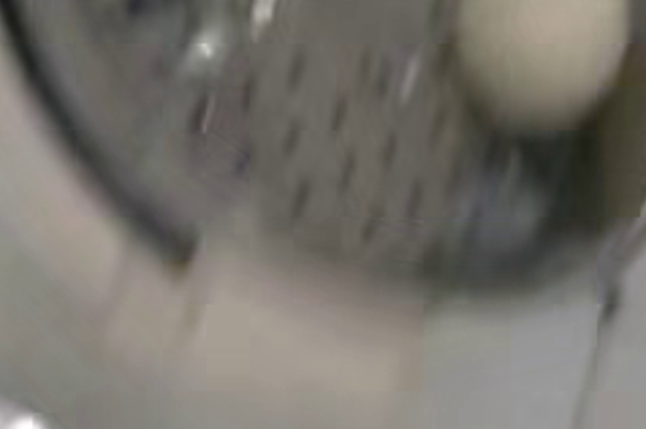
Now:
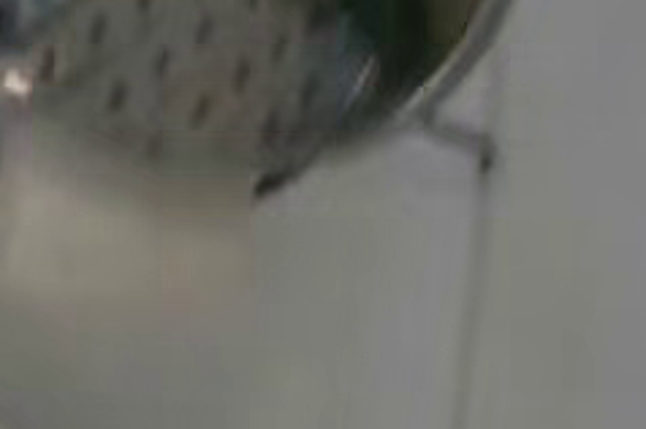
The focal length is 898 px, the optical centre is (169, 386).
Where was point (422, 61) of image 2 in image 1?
[592, 221]
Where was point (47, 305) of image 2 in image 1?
[172, 371]
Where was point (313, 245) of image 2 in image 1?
[430, 361]
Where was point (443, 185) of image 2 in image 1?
[565, 327]
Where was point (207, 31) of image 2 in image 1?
[390, 155]
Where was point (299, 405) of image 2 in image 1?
out of view
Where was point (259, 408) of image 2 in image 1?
out of view
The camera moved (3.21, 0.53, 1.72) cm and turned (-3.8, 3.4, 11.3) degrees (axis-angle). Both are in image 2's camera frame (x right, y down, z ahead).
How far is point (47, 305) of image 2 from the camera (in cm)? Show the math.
Match in image 1: (172, 371)
Lens distortion: small
Without the rotation = (172, 371) rotated by (3.8, -3.4, -11.3) degrees = (110, 317)
Shift in x = 110 - 47 = 63 px
Pixels from centre = 110 - 169 = -59 px
Depth = (focal length * move right - pixels from centre * move ahead) / shift = (898 * 3.21 - (-59) * 1.72) / 63 = (2882.58 - (-101.48)) / 63 = 2984.06 / 63 = 47.4 cm
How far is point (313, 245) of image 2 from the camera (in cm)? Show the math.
Match in image 1: (430, 361)
Lens distortion: small
Without the rotation = (430, 361) rotated by (3.8, -3.4, -11.3) degrees = (359, 257)
Shift in x = 359 - 313 = 46 px
Pixels from centre = 359 - 169 = 190 px
Depth = (focal length * move right - pixels from centre * move ahead) / shift = (898 * 3.21 - 190 * 1.72) / 46 = (2882.58 - 326.8) / 46 = 2555.78 / 46 = 55.6 cm
